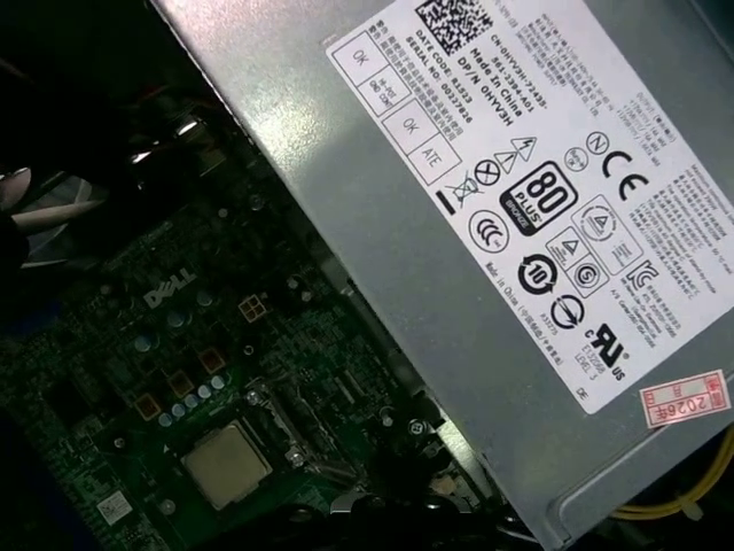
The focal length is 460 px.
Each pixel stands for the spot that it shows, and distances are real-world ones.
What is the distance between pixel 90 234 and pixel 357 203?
0.124 meters

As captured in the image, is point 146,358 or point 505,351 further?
point 146,358

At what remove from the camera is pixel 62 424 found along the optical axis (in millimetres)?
214

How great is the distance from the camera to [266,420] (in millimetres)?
214

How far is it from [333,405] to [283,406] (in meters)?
0.023

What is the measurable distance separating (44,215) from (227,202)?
0.084 meters

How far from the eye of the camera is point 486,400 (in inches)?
3.05

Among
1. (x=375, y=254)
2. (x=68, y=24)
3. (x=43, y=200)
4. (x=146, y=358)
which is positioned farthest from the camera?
(x=146, y=358)

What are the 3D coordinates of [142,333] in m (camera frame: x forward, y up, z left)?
(0.216, -0.025, 0.106)

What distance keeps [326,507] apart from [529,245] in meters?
0.186

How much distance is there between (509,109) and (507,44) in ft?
0.038

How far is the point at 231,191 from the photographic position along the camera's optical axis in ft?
0.715

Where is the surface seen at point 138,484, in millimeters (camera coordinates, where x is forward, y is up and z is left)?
(214, -97, 108)

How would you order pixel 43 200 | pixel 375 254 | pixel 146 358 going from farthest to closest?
pixel 146 358, pixel 43 200, pixel 375 254

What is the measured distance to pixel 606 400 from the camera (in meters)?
0.078

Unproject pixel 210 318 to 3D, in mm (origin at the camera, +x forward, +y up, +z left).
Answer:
(217, -17, 74)

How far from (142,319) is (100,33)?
132 millimetres

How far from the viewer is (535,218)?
0.257 feet

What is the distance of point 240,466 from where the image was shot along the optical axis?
21.0cm

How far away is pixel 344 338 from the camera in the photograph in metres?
0.219

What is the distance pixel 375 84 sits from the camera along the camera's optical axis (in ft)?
0.256

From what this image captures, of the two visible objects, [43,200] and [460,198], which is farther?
[43,200]
